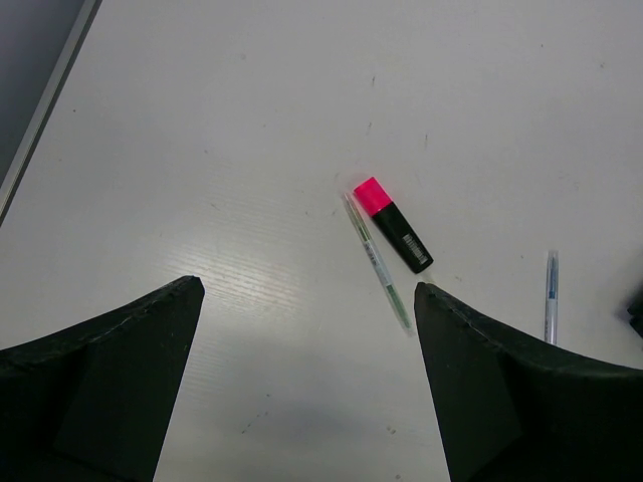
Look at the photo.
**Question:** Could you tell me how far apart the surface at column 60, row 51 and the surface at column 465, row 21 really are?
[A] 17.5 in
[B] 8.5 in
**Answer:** [A] 17.5 in

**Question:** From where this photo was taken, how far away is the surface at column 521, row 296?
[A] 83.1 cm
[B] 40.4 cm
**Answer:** [B] 40.4 cm

